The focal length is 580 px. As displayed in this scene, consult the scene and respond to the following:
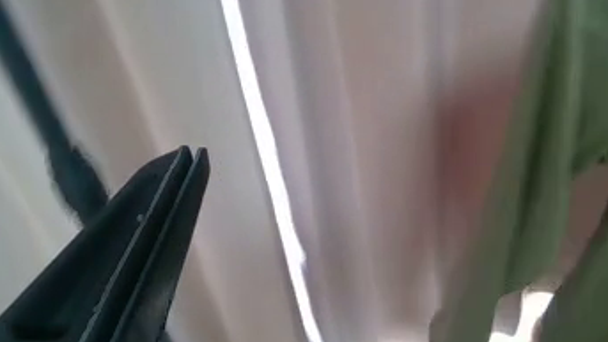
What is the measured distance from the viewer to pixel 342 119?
2.260ft

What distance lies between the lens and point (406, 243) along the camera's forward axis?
89.1cm

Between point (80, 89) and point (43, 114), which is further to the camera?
point (80, 89)

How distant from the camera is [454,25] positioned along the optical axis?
2.255ft

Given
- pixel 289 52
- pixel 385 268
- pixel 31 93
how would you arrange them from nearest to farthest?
pixel 31 93 < pixel 289 52 < pixel 385 268

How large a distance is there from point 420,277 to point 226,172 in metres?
0.424

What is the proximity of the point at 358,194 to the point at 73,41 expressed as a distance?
38.4 centimetres

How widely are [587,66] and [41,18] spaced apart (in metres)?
0.469

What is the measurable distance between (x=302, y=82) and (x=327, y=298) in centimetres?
37.7

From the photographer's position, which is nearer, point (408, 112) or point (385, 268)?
point (408, 112)

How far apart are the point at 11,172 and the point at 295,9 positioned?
1.170ft

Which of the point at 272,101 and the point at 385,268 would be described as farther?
the point at 385,268

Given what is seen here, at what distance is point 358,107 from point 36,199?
1.246 feet

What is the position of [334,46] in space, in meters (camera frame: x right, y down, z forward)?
(0.032, -0.133, 0.625)

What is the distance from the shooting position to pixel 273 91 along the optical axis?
0.610 m

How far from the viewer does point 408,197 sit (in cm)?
82.4

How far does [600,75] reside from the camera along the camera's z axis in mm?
289

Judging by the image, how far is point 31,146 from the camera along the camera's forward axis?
0.613 m

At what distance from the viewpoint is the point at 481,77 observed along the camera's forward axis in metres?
0.742

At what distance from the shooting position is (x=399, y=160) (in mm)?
770

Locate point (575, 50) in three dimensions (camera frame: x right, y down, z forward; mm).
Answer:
(132, -59, 271)

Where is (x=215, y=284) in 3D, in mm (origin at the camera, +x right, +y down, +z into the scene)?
(-130, 168, 863)

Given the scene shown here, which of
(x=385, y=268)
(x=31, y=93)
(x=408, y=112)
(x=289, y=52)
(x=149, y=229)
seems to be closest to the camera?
(x=149, y=229)
